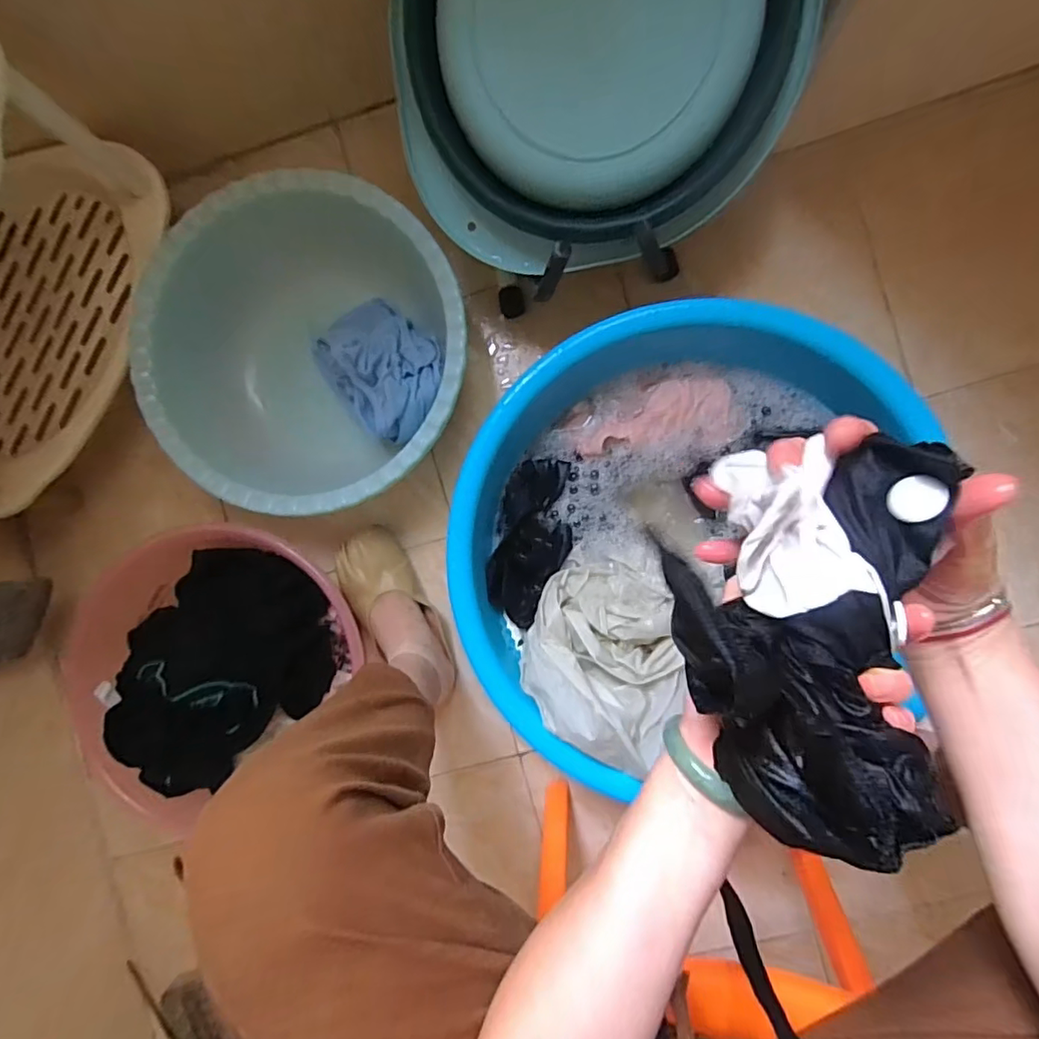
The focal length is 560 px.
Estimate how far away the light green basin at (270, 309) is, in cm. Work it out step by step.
Edges: (297, 171), (297, 518)
True size: about 42.4 cm
Apparent size = 518 - 171 = 347 px
Depth = focal length * true size / apparent size = 560 * 42.4 / 347 = 68.4 cm
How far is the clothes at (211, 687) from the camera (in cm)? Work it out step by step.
Edges: (307, 573), (139, 781)
True size: about 29.7 cm
Apparent size = sqrt((307 - 139)^2 + (781 - 573)^2) = 267 px
Depth = focal length * true size / apparent size = 560 * 29.7 / 267 = 62.3 cm
